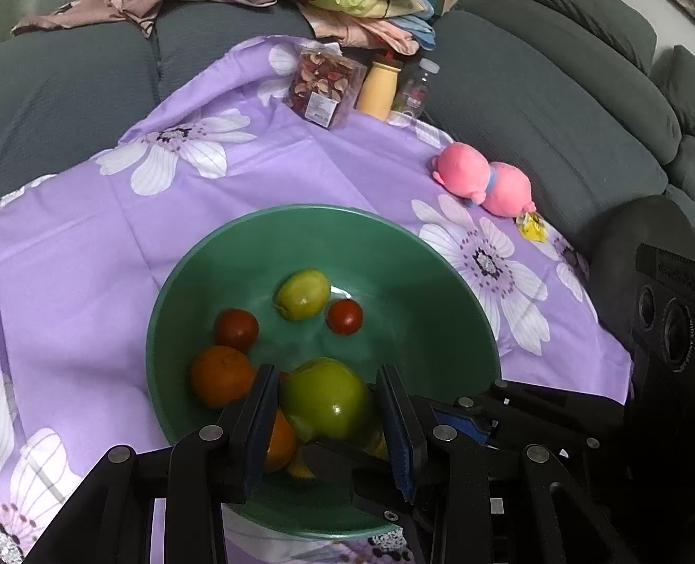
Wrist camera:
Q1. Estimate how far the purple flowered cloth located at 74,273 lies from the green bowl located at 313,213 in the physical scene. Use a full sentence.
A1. The real-world distance between the green bowl located at 313,213 and the purple flowered cloth located at 74,273 is approximately 21.9 cm.

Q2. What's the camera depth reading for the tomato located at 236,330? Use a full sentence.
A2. The tomato located at 236,330 appears at a camera distance of 20.7 cm.

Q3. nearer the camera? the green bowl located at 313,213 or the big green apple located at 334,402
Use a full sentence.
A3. Comparing the green bowl located at 313,213 and the big green apple located at 334,402, the smaller distance from the camera belongs to the big green apple.

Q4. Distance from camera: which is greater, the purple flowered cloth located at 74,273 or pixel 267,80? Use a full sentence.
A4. Of the purple flowered cloth located at 74,273 and pixel 267,80, the one sitting further away is pixel 267,80.

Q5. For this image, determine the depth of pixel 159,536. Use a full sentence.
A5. The distance from the camera to pixel 159,536 is 11.7 cm.

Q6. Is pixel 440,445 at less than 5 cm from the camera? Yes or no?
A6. No

